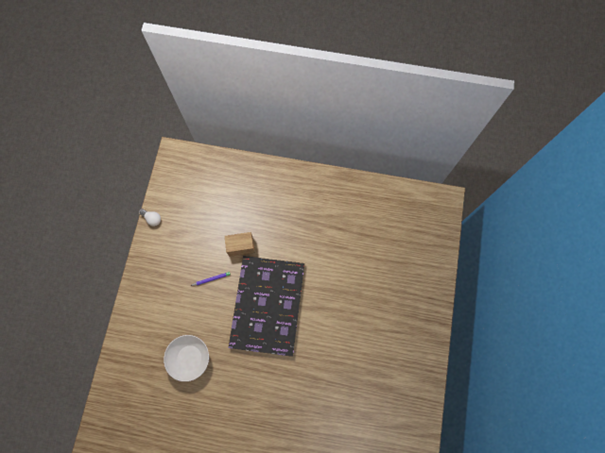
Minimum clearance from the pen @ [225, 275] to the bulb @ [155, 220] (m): 0.171 metres
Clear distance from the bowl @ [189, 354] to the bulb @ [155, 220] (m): 0.278 metres
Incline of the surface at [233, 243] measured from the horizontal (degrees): 0 degrees
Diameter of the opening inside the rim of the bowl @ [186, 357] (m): 0.097 metres
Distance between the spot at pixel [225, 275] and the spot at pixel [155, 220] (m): 0.215 metres
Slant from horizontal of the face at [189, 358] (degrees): 0 degrees
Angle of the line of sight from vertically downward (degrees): 16 degrees
